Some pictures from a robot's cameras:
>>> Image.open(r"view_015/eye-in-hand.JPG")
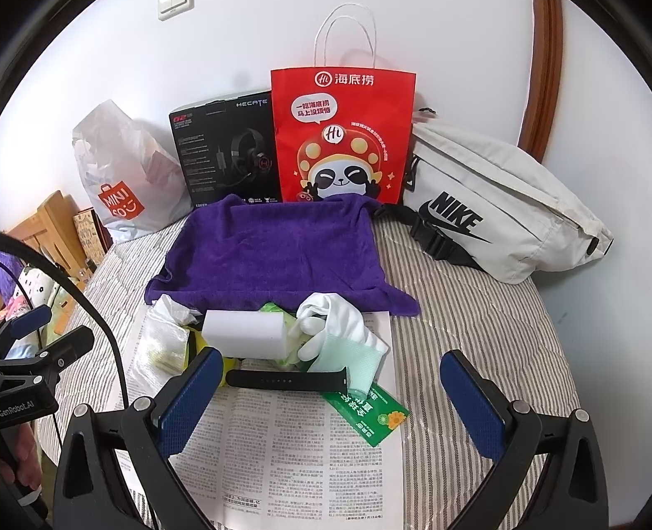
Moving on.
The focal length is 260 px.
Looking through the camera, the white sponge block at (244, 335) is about 23 cm away.
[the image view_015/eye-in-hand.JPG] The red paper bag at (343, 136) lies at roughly 39 cm from the camera.
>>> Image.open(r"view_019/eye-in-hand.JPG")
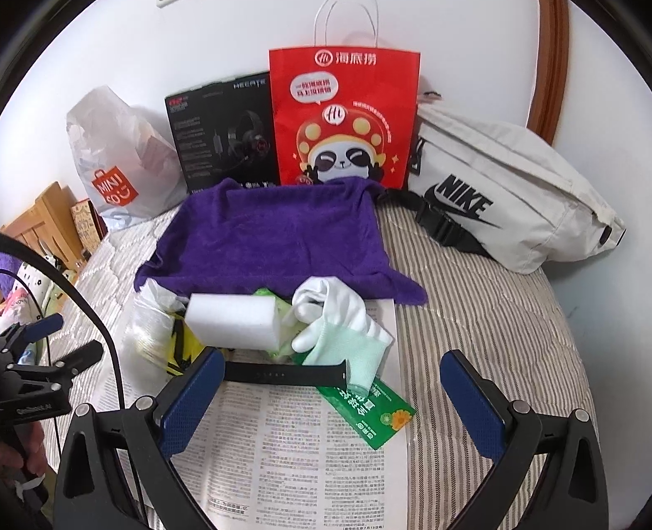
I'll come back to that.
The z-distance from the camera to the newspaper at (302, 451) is 18 cm.
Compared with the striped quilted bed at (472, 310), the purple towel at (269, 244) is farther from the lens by 8 cm.
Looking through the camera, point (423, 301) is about 29 cm away.
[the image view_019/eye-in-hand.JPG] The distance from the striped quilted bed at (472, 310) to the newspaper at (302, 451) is 25 cm.
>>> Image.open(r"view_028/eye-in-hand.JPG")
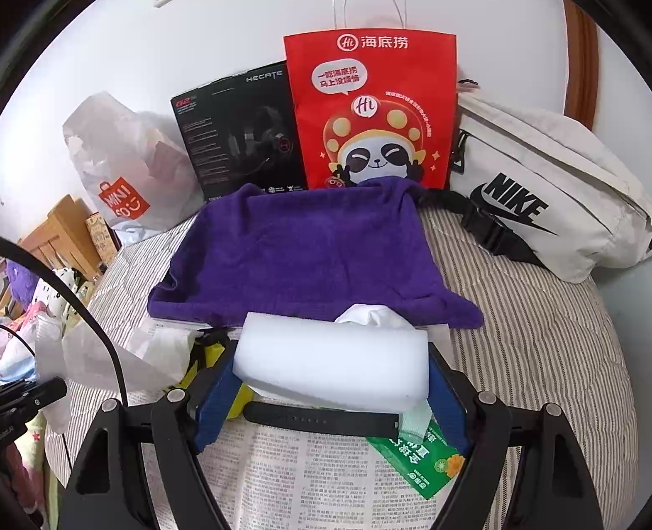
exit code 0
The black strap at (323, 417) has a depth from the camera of 18 cm.
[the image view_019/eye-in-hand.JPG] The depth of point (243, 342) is 21 cm.
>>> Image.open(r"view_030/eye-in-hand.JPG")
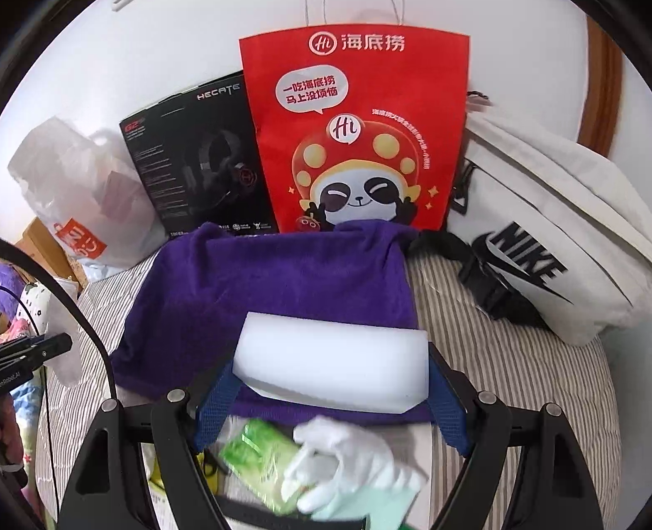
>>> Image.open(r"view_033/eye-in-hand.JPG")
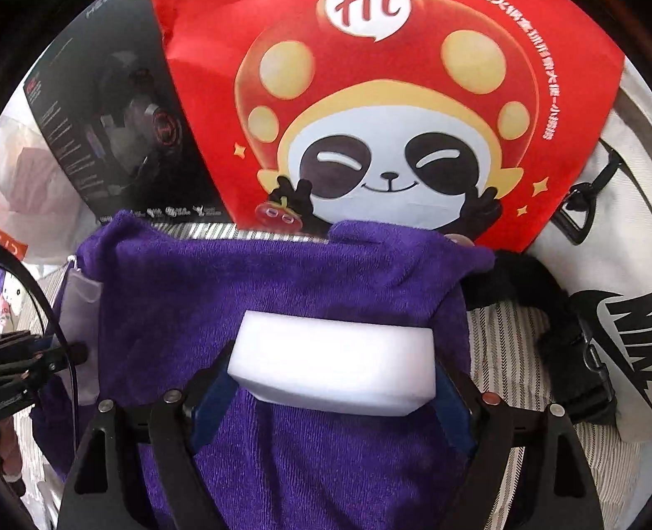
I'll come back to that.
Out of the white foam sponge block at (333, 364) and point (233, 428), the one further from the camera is point (233, 428).
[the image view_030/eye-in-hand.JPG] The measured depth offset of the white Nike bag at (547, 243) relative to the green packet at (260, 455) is 3 cm.
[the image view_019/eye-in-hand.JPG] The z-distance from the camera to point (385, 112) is 34 cm.
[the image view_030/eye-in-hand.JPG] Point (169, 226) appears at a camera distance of 37 cm.
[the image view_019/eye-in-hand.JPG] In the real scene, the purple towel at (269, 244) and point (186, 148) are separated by 28 cm, point to point.
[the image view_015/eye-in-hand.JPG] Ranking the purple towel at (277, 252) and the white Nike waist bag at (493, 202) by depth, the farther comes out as the purple towel.
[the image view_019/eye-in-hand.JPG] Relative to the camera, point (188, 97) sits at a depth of 33 cm.
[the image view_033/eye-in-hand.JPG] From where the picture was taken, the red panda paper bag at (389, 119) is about 10 cm away.
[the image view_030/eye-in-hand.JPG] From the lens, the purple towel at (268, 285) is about 30 cm away.
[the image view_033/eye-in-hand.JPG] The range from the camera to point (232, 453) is 11 cm.
